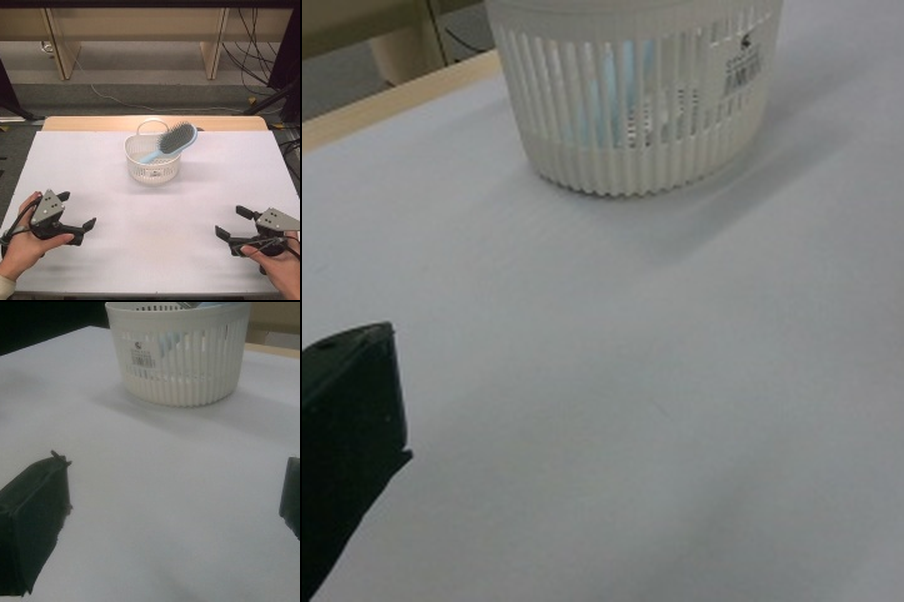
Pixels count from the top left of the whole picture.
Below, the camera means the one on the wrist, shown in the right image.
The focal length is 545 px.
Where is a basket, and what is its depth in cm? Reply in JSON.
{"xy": [637, 96], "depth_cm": 24.3}
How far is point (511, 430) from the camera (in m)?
0.195
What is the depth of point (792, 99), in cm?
36.1
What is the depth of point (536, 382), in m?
0.210
